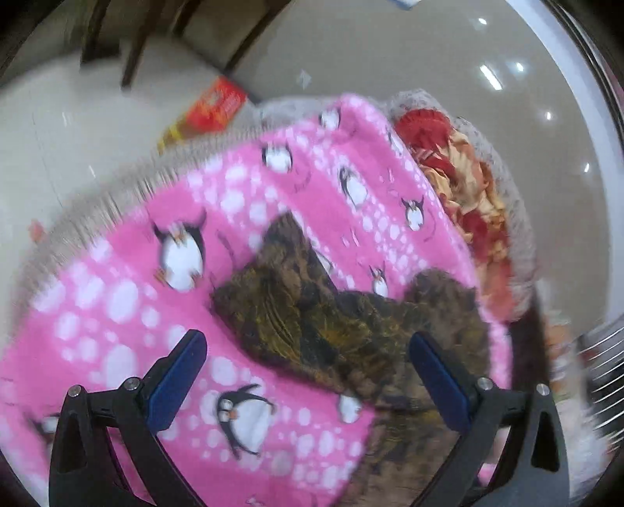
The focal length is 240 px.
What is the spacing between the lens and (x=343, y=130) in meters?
0.30

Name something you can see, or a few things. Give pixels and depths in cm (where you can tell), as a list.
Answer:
- blanket (116,296): 10.4 cm
- dark wooden table (141,45)

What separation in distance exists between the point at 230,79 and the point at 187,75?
0.37m

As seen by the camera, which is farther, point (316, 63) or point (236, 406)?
point (316, 63)

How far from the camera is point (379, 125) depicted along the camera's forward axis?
314mm

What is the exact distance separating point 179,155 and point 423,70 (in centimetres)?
131.5

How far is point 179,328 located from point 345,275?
162 millimetres

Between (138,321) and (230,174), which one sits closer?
(138,321)

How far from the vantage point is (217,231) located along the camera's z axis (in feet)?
0.53

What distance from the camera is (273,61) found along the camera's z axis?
1.11m

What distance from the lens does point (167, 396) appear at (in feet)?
0.21

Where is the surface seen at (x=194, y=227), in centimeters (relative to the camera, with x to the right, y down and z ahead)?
(-7.9, -2.3, 15.1)

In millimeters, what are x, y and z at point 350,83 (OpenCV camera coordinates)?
(235, -994, 1055)

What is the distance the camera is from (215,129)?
0.73m

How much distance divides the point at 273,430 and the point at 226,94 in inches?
39.92

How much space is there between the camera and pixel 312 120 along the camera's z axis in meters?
0.29

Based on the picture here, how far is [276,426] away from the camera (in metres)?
0.14

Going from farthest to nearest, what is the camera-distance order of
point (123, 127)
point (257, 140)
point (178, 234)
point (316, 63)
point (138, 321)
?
point (316, 63)
point (123, 127)
point (257, 140)
point (178, 234)
point (138, 321)
